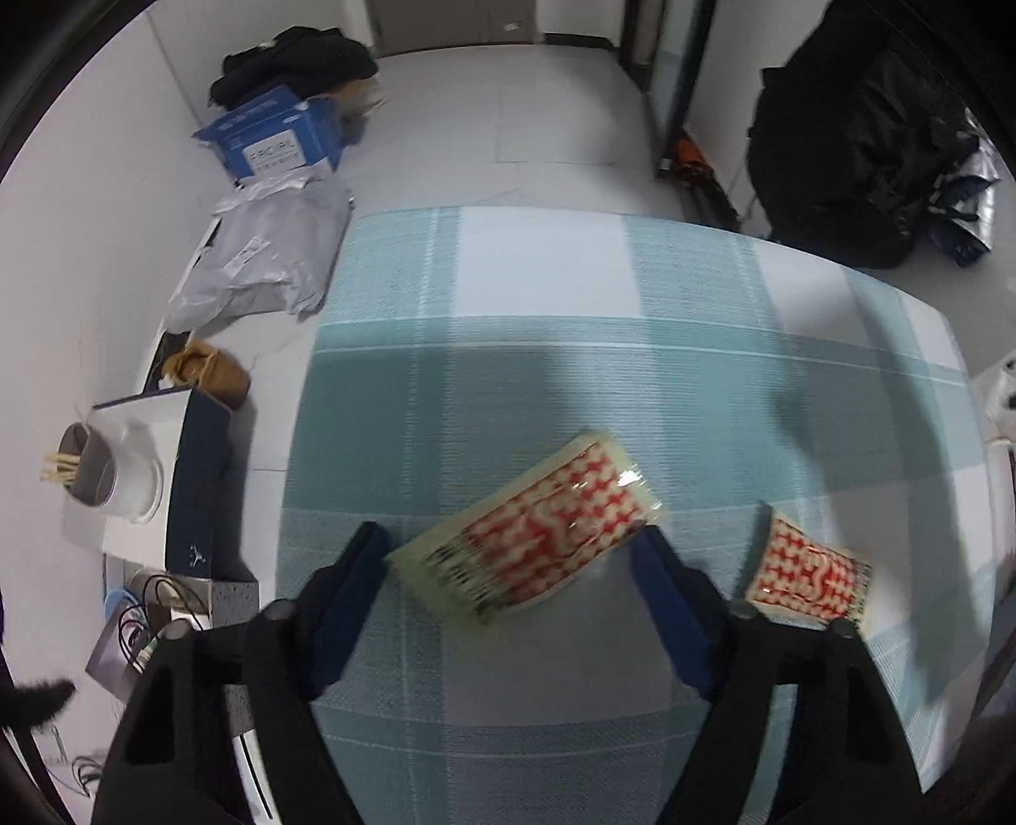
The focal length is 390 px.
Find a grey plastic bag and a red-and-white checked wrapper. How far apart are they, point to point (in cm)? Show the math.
Grey plastic bag: pixel (267, 253), depth ≈ 52.5 cm
Red-and-white checked wrapper: pixel (540, 540), depth ≈ 10.8 cm
Offset in the image plane ≈ 54.4 cm
Depth offset = 52.5 − 10.8 = 41.7 cm
Distance = √(offset in the image plane² + depth offset²) = √(54.4² + 41.7²) = 68.5 cm
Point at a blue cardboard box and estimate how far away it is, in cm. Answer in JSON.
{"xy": [279, 143], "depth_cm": 62.4}
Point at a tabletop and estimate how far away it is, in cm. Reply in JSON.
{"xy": [635, 355], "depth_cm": 13.5}
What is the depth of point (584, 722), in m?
0.10
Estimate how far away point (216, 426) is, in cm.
41.6
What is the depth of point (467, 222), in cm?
15.6
